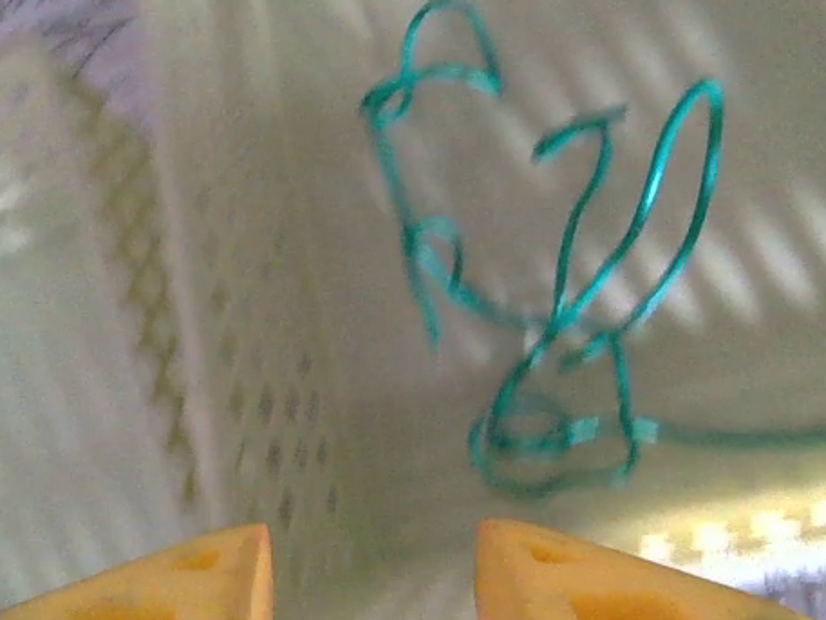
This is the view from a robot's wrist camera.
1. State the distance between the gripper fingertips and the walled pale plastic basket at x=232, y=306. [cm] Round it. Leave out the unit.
12
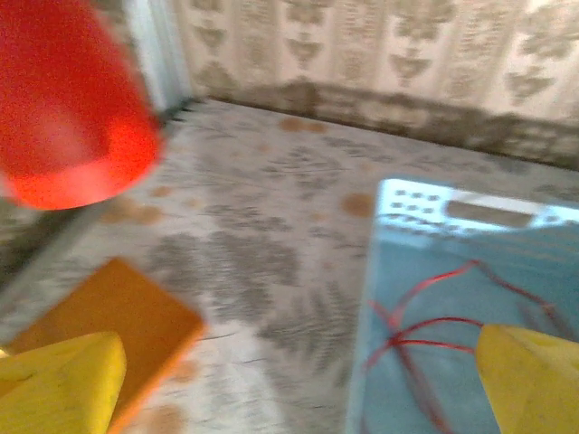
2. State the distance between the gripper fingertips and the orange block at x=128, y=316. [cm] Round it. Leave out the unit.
25
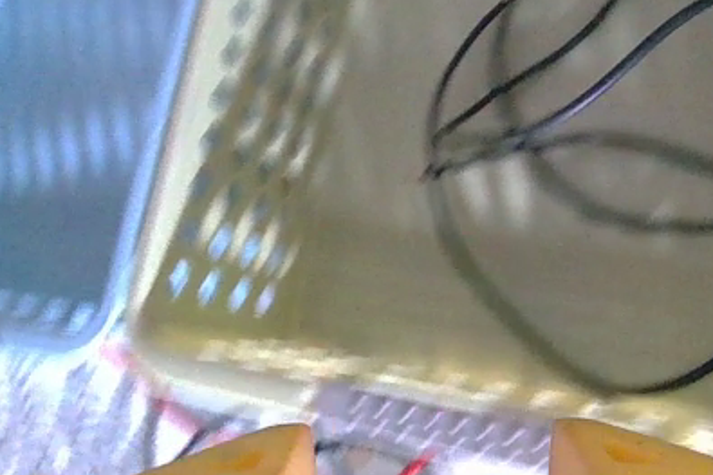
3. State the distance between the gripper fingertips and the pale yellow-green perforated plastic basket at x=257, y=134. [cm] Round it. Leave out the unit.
17
